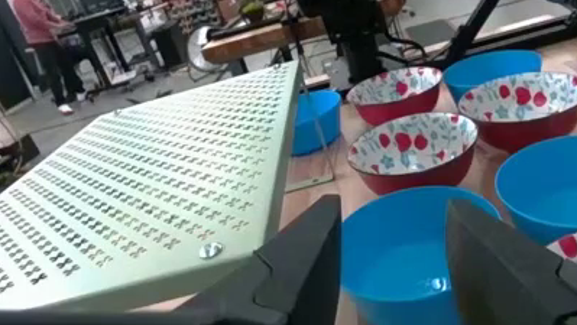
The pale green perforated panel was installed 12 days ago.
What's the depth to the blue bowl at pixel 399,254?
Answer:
366 millimetres
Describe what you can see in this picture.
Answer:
Several blue bowls and red bowls with patterned white insides sit on a wooden surface beside a pale green perforated panel, with a black gripper in front and a workshop-like room behind.
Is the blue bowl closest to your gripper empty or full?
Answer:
Empty
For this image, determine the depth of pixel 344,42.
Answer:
719 millimetres
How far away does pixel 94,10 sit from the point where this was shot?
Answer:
3525 millimetres
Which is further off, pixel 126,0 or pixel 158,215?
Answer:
Pixel 126,0
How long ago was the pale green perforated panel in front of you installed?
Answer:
12 days ago
